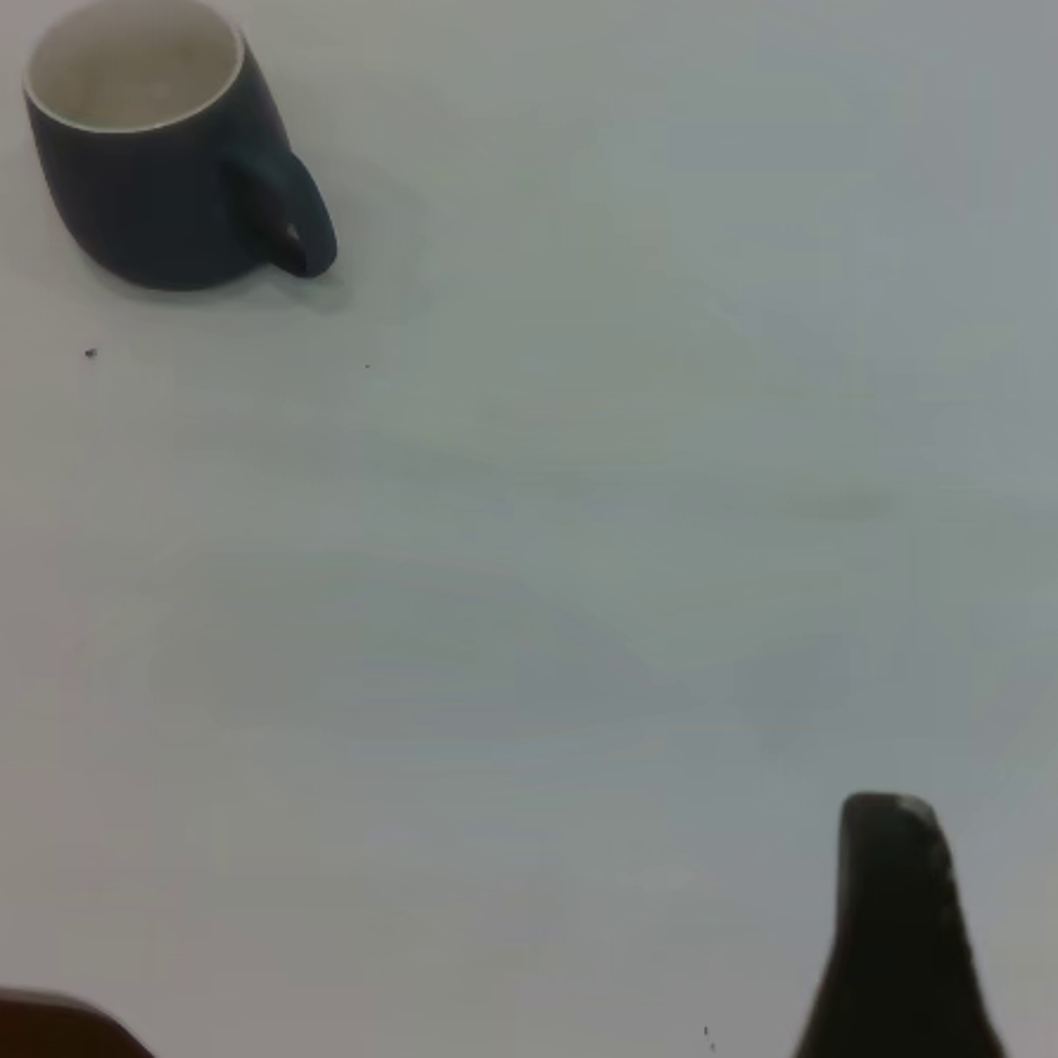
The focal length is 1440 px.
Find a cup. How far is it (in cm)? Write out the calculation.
Position in the image: (174, 174)
Edges: (58, 209), (273, 105)
Size in the image = sqrt((273 - 58)^2 + (209 - 105)^2) = 239 px
Actual size ≈ 9.4 cm
Depth = focal length * actual size / size in the image = 1440 * 9.4 / 239 = 56.6 cm
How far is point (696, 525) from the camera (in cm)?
54.9
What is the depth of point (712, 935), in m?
0.47
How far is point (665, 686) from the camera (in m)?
0.51
